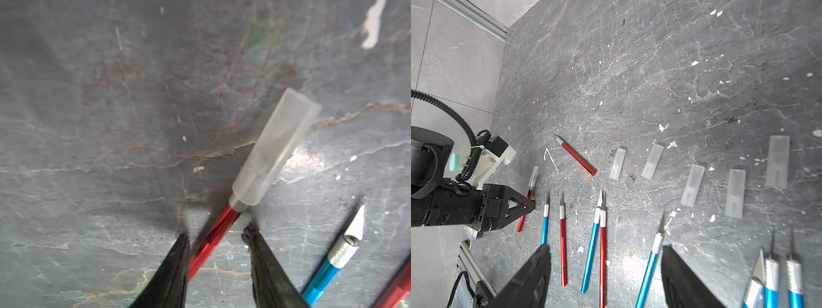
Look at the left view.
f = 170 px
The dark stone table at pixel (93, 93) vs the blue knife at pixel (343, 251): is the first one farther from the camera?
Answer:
No.
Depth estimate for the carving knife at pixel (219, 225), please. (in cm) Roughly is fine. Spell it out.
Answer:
Eight centimetres.
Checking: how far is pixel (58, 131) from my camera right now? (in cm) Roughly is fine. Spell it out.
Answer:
Seven centimetres.
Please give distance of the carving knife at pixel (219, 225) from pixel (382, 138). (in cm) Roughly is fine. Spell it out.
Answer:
Seven centimetres.
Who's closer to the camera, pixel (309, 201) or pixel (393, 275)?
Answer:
Pixel (309, 201).
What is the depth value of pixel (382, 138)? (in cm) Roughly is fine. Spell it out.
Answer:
Six centimetres.
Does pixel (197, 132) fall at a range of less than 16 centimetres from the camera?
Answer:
Yes.
